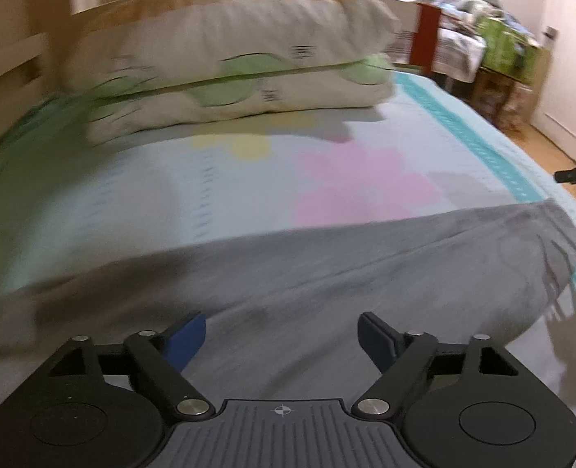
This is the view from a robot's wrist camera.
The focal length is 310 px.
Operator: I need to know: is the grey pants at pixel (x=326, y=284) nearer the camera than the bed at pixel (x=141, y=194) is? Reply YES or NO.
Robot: YES
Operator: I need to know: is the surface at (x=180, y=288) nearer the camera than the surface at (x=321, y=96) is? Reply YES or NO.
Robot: YES
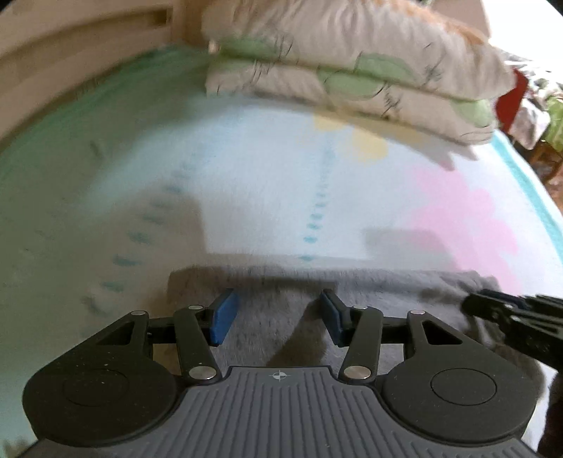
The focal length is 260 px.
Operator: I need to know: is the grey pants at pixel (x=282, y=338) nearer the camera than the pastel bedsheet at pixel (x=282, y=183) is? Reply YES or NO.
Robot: YES
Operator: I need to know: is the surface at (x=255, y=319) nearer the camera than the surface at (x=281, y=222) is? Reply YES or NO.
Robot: YES
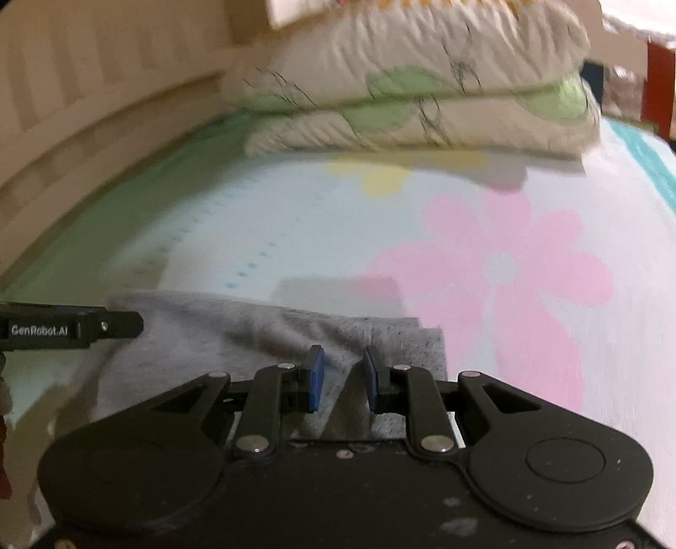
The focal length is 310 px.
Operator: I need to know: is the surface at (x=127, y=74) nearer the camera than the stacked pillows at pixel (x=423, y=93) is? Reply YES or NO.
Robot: NO
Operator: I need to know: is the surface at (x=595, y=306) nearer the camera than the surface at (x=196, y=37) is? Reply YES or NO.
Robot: YES
